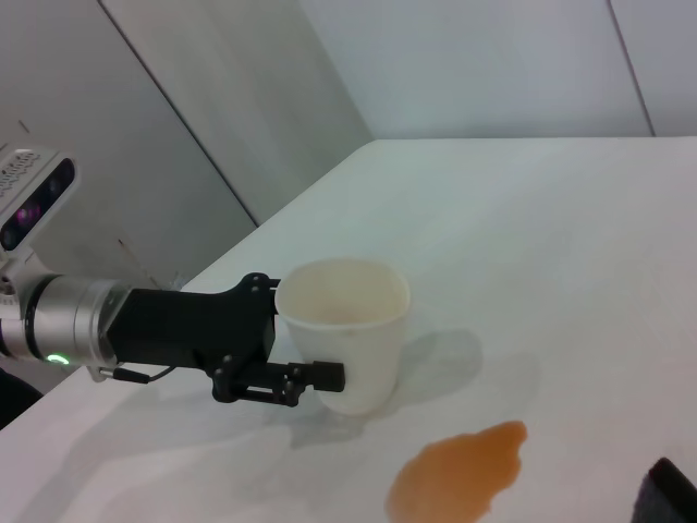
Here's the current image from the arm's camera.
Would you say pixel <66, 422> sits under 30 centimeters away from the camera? no
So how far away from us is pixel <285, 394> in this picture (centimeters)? 35.5 centimeters from the camera.
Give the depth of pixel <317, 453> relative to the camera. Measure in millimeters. Close to 407 millimeters.
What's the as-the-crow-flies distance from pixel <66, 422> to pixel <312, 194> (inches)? Straight line: 14.4 inches.
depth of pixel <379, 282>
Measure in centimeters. 40.0 centimeters.
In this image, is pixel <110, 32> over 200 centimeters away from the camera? no
